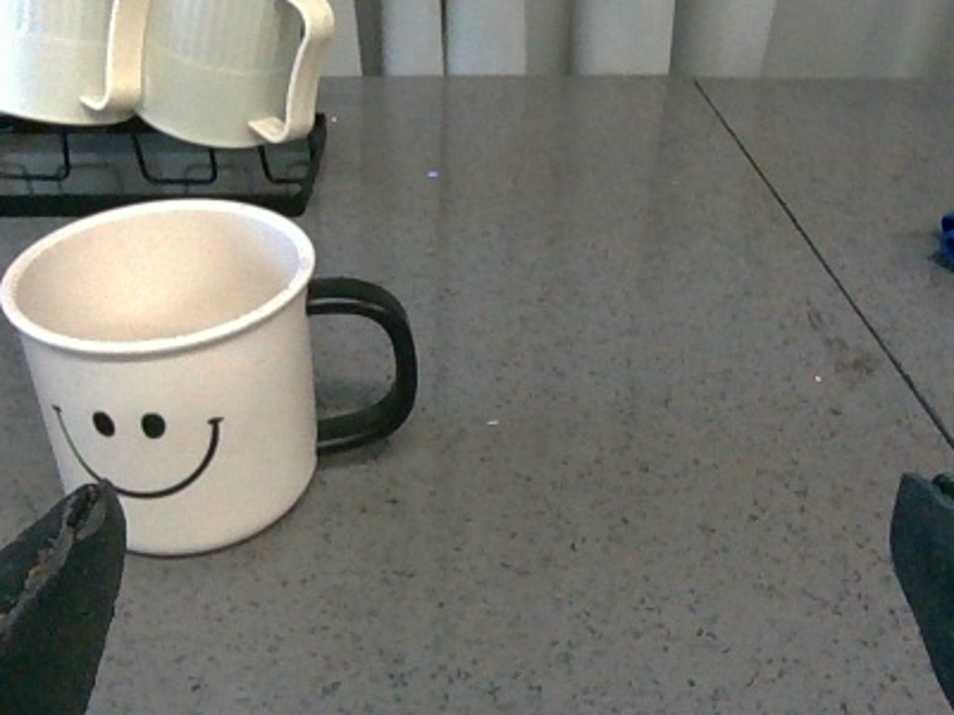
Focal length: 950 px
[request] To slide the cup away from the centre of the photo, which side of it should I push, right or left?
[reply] Right
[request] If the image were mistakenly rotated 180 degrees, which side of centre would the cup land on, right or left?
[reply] Right
